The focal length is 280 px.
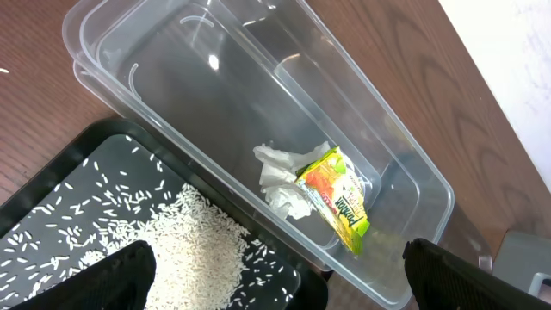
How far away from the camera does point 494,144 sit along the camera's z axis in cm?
49.9

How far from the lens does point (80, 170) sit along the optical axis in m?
0.222

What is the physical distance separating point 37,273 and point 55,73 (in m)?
0.155

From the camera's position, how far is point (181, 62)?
255 mm

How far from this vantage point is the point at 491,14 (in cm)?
40.1

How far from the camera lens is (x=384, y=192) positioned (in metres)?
0.344

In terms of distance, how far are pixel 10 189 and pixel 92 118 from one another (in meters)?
0.075

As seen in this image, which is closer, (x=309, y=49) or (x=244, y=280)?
(x=309, y=49)

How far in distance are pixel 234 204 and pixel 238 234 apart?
0.031 m

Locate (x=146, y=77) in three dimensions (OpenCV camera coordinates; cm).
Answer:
(-11.4, -6.8, 24.2)

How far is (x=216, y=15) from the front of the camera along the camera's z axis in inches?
10.58

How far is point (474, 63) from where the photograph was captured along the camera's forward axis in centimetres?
46.9

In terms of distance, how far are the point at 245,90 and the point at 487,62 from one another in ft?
1.403

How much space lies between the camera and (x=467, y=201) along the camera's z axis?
1.527 ft

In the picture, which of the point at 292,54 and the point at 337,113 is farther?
the point at 337,113

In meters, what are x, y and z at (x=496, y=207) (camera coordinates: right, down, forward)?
(0.399, 0.094, 0.505)

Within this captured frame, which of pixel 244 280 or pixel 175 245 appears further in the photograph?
pixel 244 280

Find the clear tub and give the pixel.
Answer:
(215, 59)
